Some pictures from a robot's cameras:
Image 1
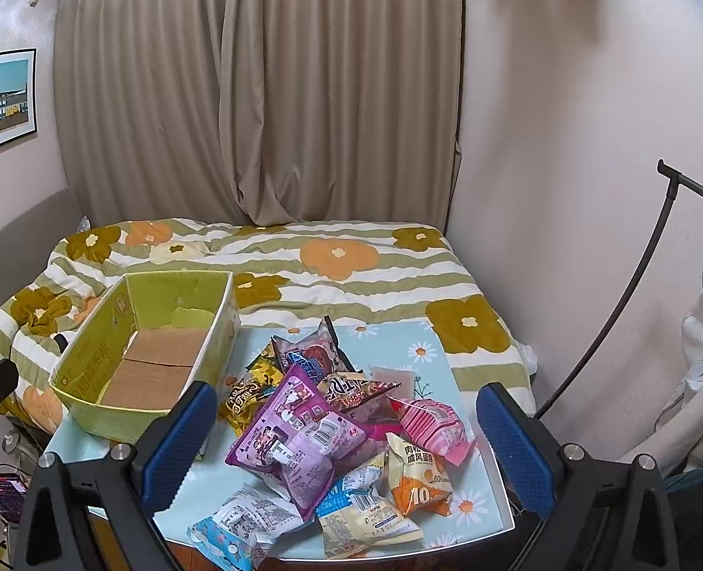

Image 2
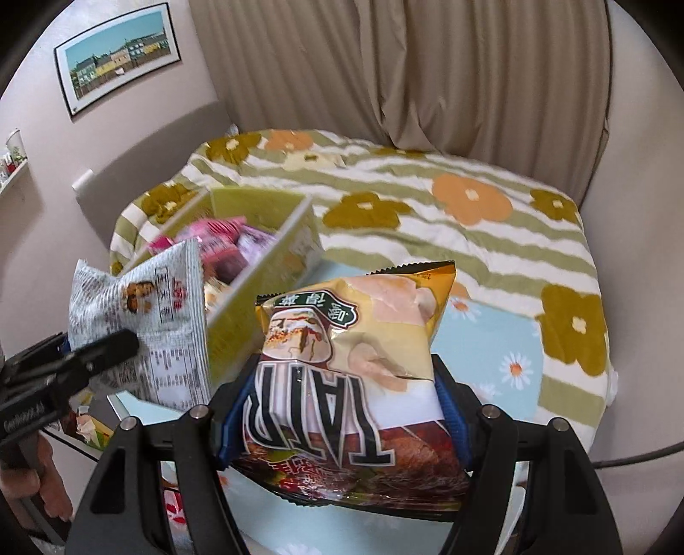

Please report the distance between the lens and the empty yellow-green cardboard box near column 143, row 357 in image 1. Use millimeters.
482
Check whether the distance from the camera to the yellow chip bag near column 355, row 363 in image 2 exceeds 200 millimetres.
no
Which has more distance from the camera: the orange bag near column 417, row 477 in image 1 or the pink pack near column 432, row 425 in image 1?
pink pack
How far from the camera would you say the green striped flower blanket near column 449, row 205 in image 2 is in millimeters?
783
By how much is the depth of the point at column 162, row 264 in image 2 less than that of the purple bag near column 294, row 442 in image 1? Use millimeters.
120
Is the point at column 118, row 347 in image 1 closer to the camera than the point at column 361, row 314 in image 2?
no
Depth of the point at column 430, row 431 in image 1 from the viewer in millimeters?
330
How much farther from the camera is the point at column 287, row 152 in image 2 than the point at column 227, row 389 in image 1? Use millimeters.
663
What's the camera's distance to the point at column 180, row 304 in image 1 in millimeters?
548
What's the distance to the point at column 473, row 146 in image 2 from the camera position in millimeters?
1013
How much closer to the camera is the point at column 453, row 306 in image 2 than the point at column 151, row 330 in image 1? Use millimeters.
171
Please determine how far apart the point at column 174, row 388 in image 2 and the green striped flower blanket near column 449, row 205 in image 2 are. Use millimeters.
864
